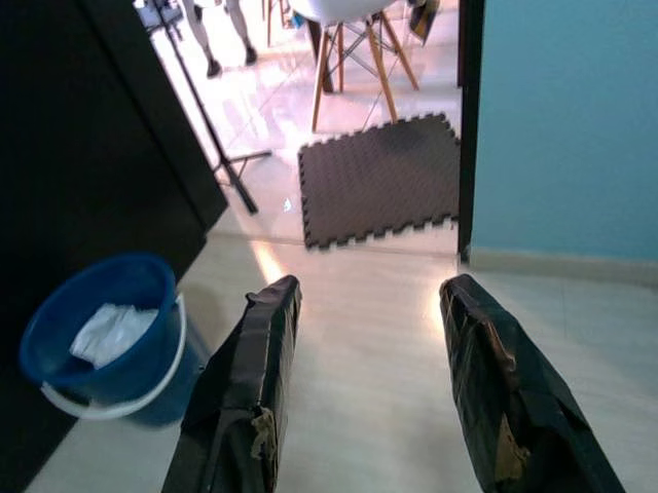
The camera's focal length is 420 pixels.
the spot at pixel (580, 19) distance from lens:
56.1cm
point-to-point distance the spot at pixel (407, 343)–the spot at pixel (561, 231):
37.1cm
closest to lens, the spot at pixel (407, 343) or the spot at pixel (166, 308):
the spot at pixel (166, 308)
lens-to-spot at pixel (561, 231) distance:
81.0cm
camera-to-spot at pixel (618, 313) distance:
80.7cm
